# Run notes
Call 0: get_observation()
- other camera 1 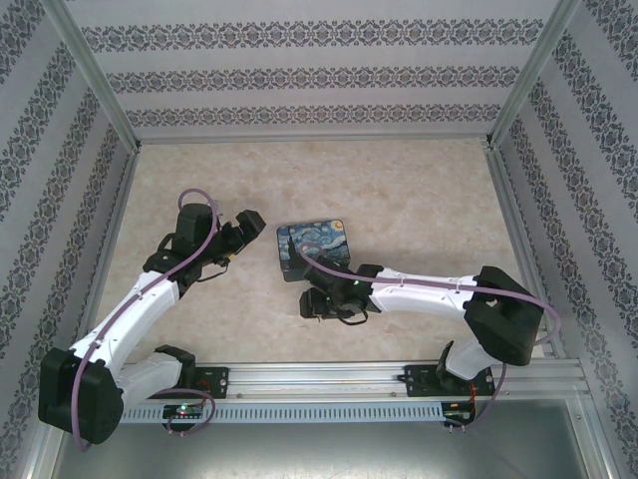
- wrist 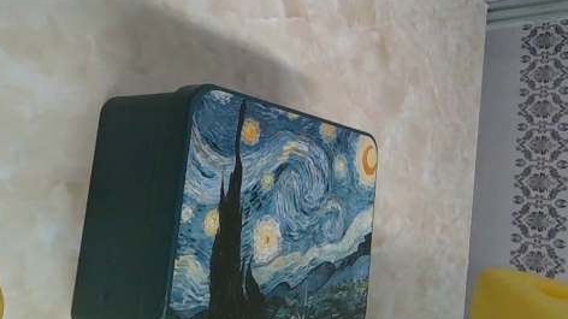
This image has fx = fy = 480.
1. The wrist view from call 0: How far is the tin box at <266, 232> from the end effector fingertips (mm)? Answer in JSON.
{"estimate_mm": 144}
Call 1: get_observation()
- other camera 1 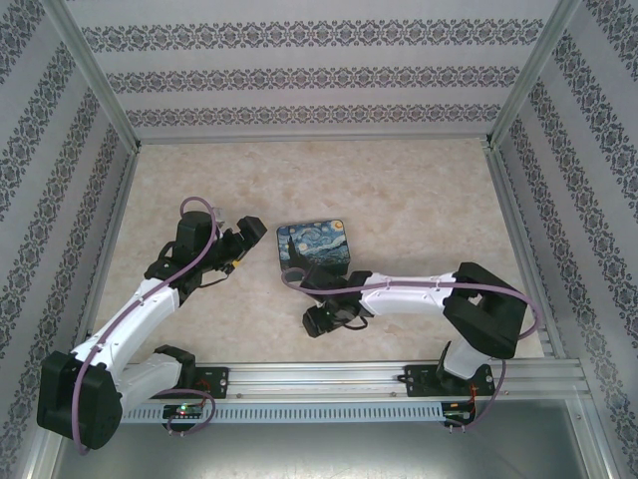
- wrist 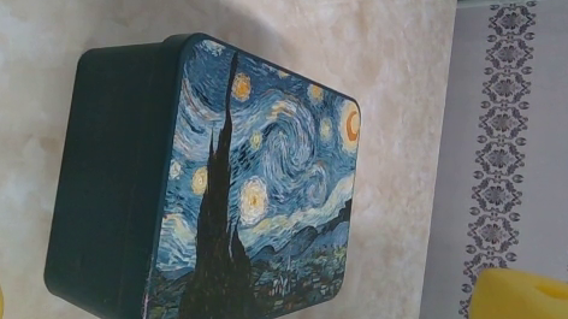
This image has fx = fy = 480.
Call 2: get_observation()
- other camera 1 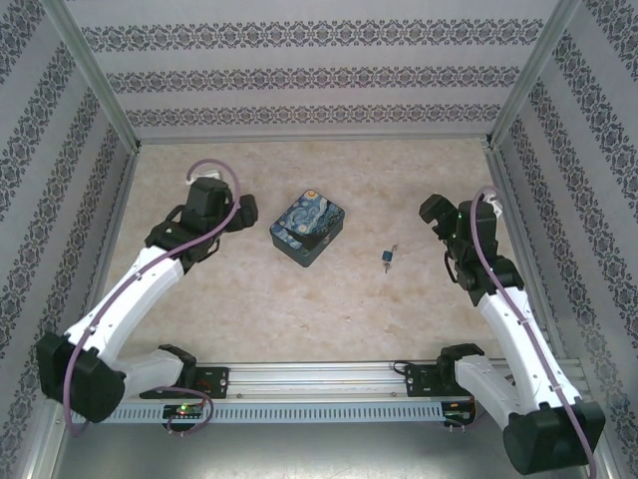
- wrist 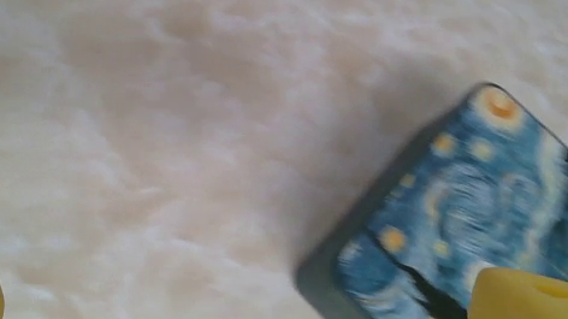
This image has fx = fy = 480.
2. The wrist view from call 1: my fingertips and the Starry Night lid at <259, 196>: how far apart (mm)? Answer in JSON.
{"estimate_mm": 137}
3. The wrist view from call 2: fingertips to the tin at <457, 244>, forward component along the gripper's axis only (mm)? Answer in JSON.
{"estimate_mm": 130}
